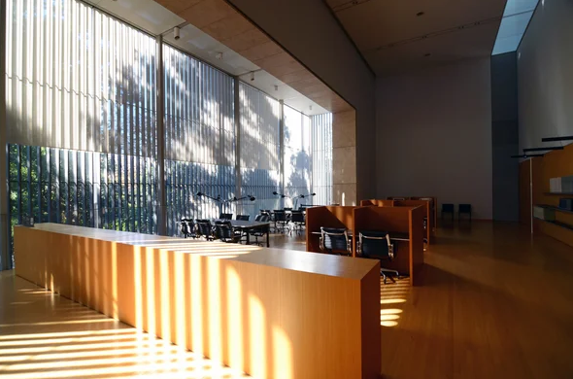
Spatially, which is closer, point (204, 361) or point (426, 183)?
point (204, 361)

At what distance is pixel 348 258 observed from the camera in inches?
81.5

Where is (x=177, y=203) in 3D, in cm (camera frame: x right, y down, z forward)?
(-320, 41, 807)

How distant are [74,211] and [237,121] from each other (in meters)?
5.94

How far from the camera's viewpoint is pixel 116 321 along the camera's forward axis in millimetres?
2901

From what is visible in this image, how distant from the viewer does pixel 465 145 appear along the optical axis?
461 inches

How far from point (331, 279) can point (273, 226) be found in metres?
9.54

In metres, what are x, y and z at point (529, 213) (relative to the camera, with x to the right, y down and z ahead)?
(8.52, 0.83, 9.70)

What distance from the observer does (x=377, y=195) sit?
13.3 m

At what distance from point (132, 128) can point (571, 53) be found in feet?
33.6

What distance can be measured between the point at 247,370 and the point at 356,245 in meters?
2.85

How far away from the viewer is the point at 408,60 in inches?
447

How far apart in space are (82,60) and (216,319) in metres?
6.75

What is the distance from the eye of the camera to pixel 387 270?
4.33 metres

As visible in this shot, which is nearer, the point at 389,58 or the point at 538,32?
the point at 538,32

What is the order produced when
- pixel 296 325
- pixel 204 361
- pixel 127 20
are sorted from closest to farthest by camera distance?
pixel 296 325 → pixel 204 361 → pixel 127 20

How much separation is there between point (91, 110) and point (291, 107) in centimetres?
919

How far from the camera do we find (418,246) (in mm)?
4616

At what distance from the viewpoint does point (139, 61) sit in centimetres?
720

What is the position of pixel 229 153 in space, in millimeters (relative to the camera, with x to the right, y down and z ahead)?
(-2043, -1309, 9938)

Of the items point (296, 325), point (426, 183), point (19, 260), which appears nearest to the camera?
point (296, 325)

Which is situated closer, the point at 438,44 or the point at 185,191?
the point at 185,191

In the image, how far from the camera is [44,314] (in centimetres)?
311
